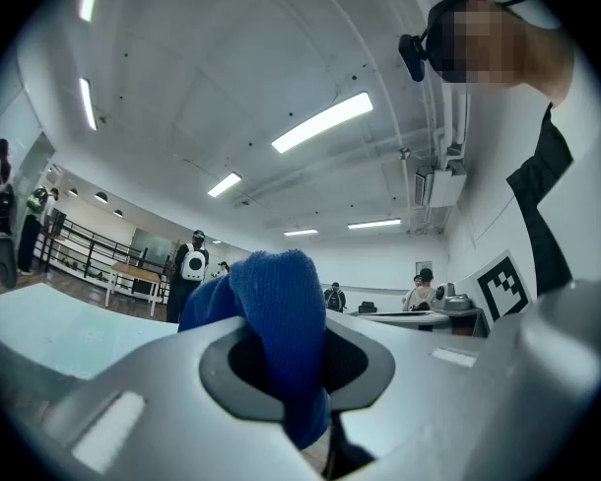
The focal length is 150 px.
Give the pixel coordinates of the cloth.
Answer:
(275, 331)

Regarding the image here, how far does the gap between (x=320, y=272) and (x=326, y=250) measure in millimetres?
821

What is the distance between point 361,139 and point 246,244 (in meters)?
4.54

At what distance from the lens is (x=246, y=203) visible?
325.4 centimetres

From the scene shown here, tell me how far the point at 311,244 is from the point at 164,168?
545.1 cm

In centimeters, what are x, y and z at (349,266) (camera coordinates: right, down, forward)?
(162.0, 87.2, 479.3)

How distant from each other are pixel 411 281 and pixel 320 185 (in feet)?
11.84

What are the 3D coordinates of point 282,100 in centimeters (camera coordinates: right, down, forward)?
(-25.4, -209.7, 169.4)

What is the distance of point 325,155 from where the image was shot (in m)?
2.51

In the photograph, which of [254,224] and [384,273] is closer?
[384,273]

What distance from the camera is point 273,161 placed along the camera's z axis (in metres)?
2.83

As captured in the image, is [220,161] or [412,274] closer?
[220,161]

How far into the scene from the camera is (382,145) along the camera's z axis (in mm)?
2023

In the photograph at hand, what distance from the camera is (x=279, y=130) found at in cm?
218.3

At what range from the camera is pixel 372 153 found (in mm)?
2193

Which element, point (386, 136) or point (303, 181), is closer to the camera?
point (386, 136)

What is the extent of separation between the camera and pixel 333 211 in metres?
4.09

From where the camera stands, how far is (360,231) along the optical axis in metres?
4.71
